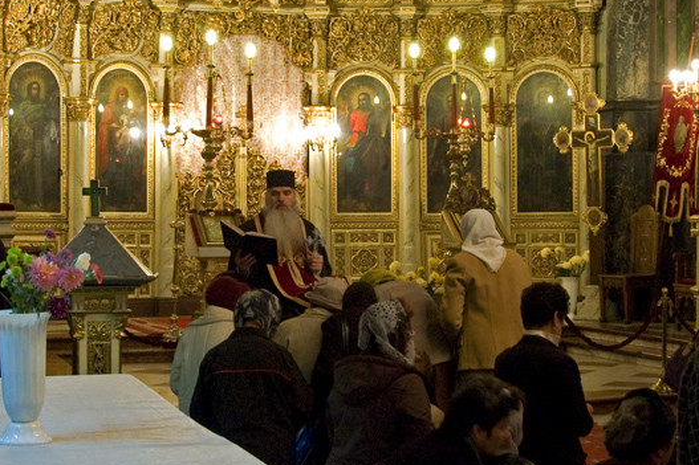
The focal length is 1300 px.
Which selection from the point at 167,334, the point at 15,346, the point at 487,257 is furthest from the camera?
the point at 167,334

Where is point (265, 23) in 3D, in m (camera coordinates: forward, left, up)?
(19.31, 1.24, 3.12)

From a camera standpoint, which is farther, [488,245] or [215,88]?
[215,88]

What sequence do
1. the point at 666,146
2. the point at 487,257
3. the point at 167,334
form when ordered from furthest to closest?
1. the point at 666,146
2. the point at 167,334
3. the point at 487,257

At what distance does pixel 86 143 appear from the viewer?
1830cm

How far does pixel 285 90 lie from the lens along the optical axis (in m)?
19.3

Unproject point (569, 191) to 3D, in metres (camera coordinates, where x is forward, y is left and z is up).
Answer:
(19.04, -3.22, 0.60)

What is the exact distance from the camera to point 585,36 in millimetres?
18931

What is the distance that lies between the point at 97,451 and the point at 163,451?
161 mm

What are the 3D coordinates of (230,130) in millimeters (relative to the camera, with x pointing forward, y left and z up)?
(16896, 1552, 1328)

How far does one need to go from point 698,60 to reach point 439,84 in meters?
4.60

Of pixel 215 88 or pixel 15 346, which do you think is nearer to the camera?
pixel 15 346

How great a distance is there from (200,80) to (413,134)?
324 centimetres

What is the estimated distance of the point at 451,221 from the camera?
1011 cm

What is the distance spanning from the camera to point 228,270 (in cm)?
684

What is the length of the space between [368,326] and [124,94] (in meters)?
14.8

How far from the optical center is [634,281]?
1683 cm

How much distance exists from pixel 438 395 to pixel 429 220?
42.3 feet

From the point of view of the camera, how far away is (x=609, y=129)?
18.0m

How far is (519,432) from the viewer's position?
149 inches

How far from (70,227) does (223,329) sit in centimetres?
1280

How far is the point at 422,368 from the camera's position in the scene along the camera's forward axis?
5786mm
